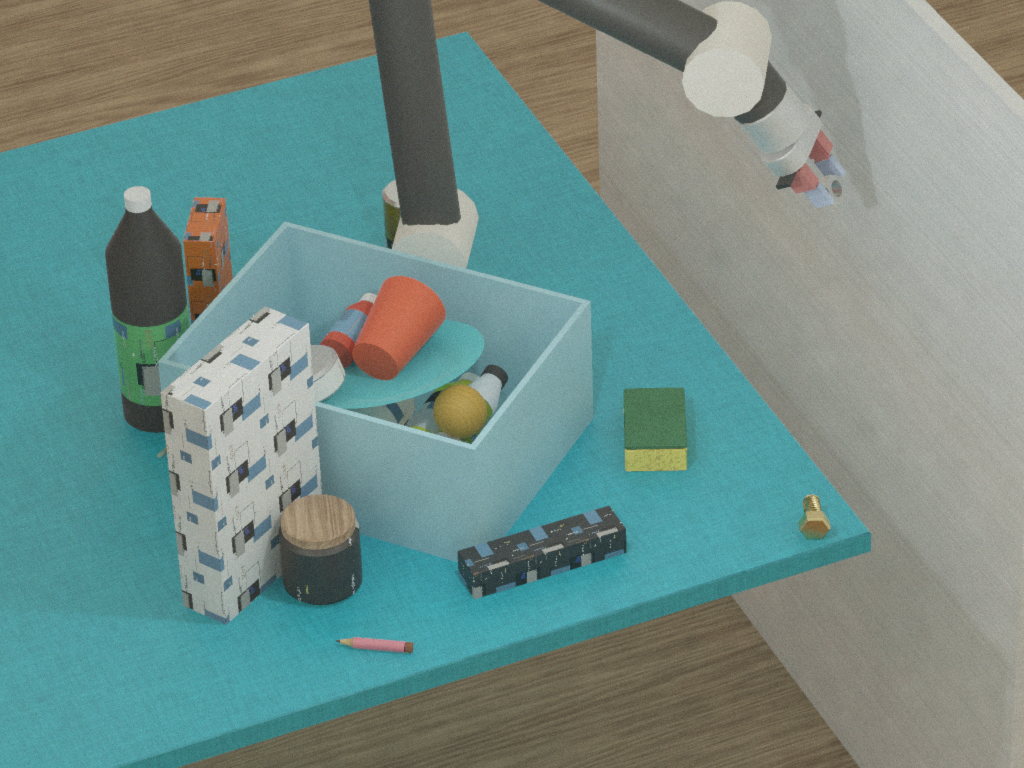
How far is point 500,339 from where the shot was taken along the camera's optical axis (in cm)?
468.7

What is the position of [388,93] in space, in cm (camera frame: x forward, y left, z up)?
(463.4, 14.3, 33.6)

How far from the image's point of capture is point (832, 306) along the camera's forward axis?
4961 millimetres

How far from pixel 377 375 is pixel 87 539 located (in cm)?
37.9

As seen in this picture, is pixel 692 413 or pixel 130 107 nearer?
pixel 692 413

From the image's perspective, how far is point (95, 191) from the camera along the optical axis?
510.8 centimetres

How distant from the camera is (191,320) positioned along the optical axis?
4810 millimetres

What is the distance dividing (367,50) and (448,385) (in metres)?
2.157

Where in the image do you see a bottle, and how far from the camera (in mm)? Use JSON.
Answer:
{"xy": [144, 305], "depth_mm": 4594}

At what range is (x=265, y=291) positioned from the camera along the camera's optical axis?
4.728m

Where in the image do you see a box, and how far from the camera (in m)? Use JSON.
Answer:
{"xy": [541, 552], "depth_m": 4.452}

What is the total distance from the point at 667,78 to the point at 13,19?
1907mm

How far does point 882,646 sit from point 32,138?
2.054 metres

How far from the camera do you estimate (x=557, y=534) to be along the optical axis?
4.476m

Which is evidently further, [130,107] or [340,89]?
[130,107]

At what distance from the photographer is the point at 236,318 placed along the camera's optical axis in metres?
4.674

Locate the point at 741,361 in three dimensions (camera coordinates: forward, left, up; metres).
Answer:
(5.306, -0.304, 0.030)

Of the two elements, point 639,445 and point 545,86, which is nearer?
point 639,445

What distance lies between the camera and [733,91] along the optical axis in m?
4.520
